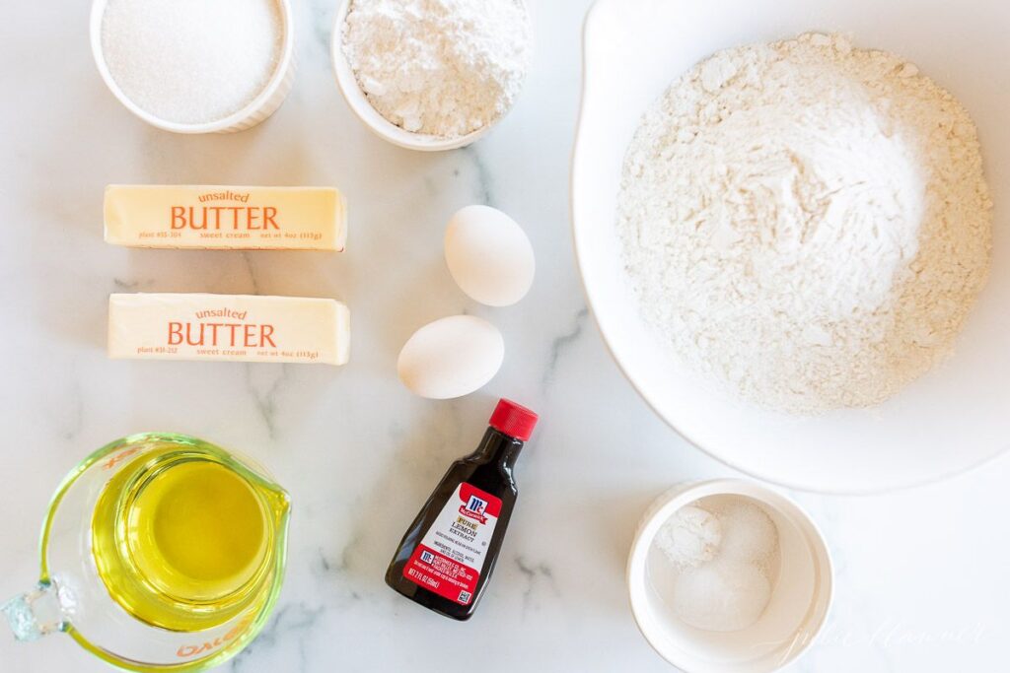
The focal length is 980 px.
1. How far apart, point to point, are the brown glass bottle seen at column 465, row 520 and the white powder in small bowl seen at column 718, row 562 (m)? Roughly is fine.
roughly 0.13 metres
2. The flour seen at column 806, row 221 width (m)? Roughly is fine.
roughly 0.18 metres
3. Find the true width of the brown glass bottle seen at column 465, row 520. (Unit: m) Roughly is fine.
roughly 0.04 metres
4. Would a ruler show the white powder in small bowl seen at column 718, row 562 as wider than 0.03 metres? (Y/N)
Y
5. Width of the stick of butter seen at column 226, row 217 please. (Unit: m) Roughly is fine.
roughly 0.03 metres
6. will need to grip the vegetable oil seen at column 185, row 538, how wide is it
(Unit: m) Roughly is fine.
roughly 0.09 metres
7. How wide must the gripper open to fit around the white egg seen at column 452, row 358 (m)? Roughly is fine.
roughly 0.04 metres
